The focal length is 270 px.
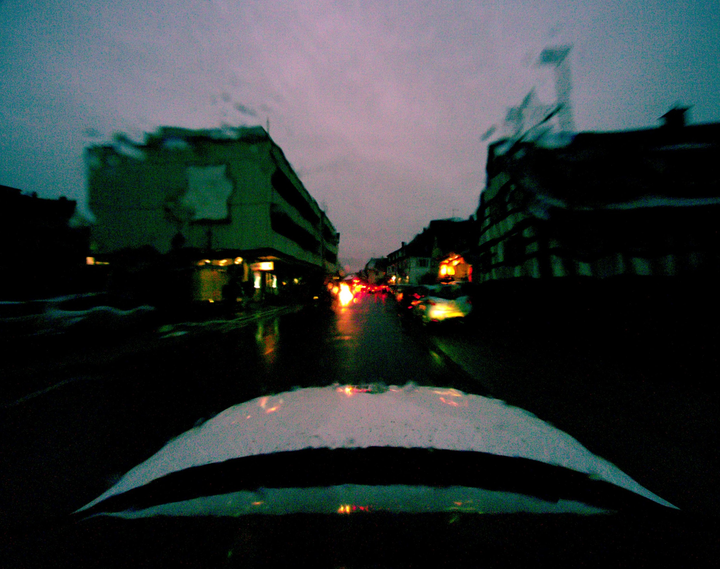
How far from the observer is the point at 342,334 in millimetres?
8296

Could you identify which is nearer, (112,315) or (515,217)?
(112,315)

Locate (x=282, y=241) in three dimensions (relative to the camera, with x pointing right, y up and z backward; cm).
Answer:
(-611, 299, -1983)

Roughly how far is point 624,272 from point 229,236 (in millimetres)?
20098

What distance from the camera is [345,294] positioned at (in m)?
62.9

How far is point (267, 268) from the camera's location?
18.4 meters

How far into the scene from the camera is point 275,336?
317 inches

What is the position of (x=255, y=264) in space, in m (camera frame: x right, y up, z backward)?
(-7.45, 1.25, -18.36)

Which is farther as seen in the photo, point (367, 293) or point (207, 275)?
point (367, 293)

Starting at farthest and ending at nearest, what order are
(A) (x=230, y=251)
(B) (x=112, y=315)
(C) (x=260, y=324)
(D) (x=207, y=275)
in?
1. (A) (x=230, y=251)
2. (D) (x=207, y=275)
3. (C) (x=260, y=324)
4. (B) (x=112, y=315)

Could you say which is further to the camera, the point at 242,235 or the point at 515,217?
the point at 242,235

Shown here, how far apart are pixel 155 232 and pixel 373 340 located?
61.8 feet

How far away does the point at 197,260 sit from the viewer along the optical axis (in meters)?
18.3

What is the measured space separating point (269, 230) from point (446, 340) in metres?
14.7

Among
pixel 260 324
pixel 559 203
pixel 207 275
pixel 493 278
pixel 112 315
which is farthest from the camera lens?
pixel 207 275

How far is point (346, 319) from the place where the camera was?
12.1 meters

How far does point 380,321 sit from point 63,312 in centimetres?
989

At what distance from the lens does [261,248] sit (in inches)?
709

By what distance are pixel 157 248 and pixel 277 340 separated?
16371 mm

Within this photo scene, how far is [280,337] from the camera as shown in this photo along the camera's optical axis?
7.86 meters

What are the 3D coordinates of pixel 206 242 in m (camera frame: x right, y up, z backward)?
(-10.72, 2.72, -18.18)

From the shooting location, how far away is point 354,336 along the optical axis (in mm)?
8130

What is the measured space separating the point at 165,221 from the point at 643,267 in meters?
25.5
